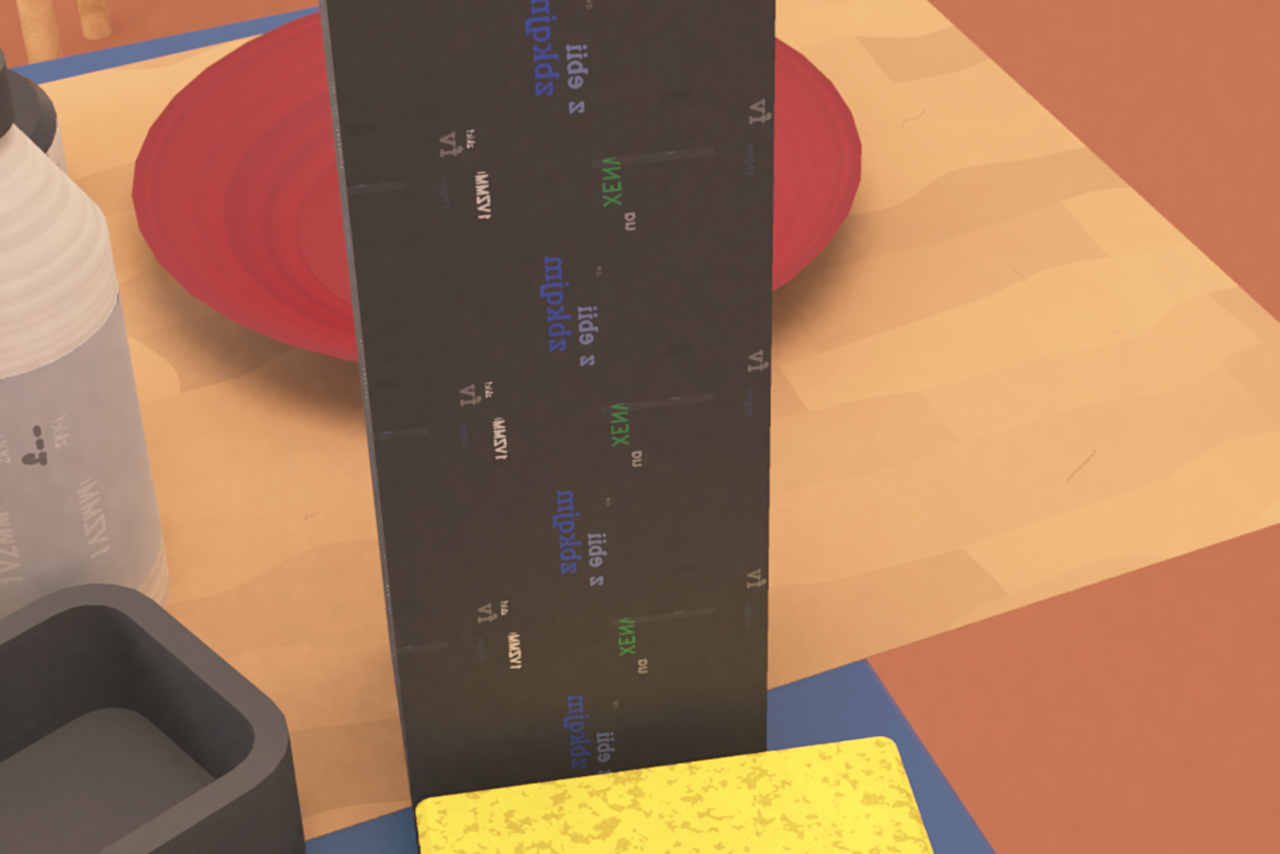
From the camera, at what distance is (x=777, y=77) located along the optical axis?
0.757 meters

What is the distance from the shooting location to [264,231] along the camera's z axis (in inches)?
28.47

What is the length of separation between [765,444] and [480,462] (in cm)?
5.4

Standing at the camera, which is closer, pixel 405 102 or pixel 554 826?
pixel 405 102

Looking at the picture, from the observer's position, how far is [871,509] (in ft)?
2.084

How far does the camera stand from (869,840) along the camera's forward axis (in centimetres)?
50.5

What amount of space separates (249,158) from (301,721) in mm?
220

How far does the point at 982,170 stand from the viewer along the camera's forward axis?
2.474 feet

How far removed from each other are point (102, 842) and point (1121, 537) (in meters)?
0.249

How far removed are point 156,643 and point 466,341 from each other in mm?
128

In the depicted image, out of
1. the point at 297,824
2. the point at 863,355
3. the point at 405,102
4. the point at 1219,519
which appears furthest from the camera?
the point at 863,355

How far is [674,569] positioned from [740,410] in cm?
4.0

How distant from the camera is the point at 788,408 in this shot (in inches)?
26.28

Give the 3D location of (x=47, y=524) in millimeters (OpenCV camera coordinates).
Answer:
(-129, 21, 567)

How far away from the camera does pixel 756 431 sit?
49.1 cm

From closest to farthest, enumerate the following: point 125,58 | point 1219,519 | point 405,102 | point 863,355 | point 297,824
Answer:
1. point 405,102
2. point 297,824
3. point 1219,519
4. point 863,355
5. point 125,58

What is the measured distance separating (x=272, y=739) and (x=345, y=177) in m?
0.139

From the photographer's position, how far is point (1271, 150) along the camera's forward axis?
2361 millimetres

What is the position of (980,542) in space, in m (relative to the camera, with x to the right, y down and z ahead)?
(0.082, 0.028, 0.625)

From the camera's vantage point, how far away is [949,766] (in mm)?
1762

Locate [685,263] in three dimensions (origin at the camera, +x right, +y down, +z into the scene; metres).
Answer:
(0.008, -0.029, 0.465)

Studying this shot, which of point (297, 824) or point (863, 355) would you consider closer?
point (297, 824)
